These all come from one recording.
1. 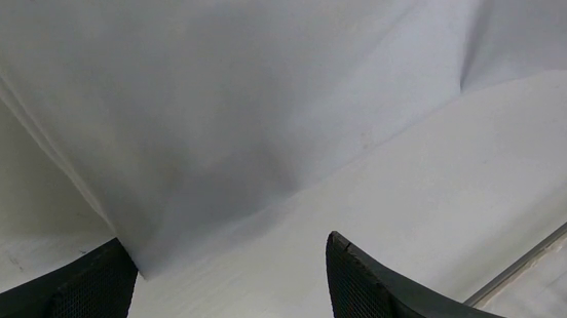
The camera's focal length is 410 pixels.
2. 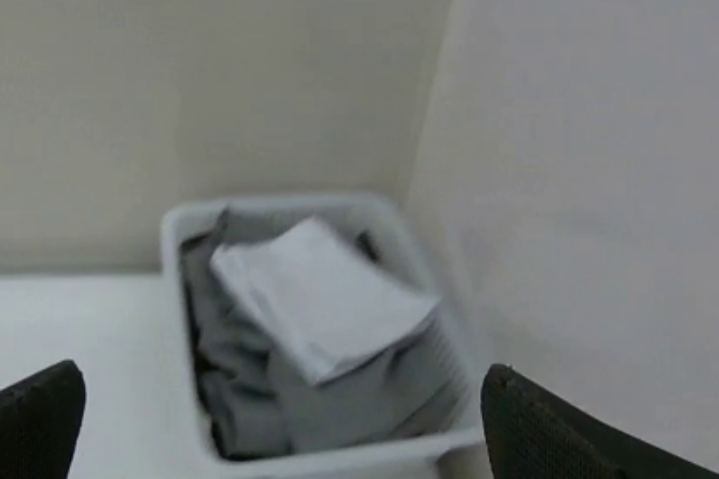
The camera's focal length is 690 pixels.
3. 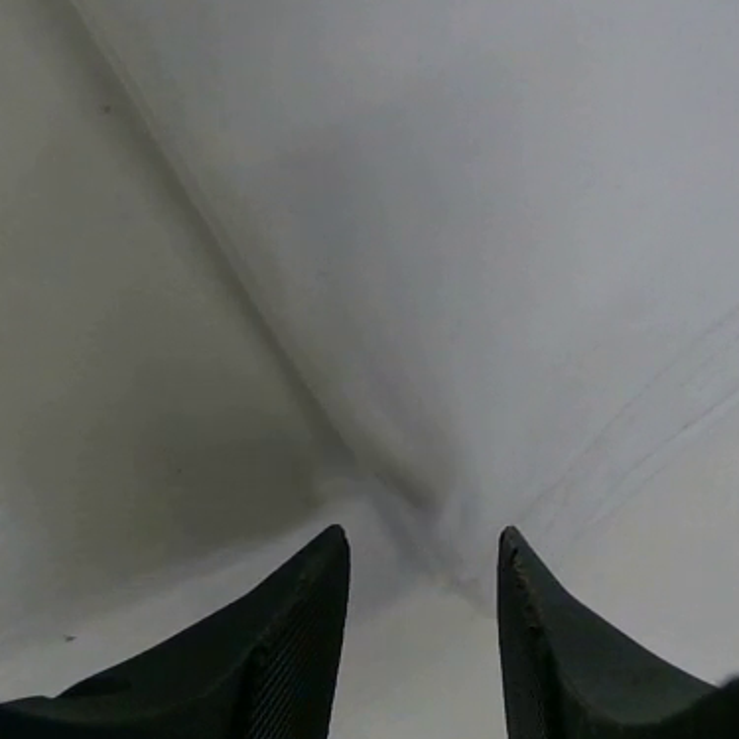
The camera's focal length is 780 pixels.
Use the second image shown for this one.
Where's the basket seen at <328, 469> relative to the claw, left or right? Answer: From what I can see, right.
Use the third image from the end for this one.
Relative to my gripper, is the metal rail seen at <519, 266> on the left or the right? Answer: Looks like right.
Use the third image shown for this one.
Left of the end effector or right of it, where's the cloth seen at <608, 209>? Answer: From what I can see, right.
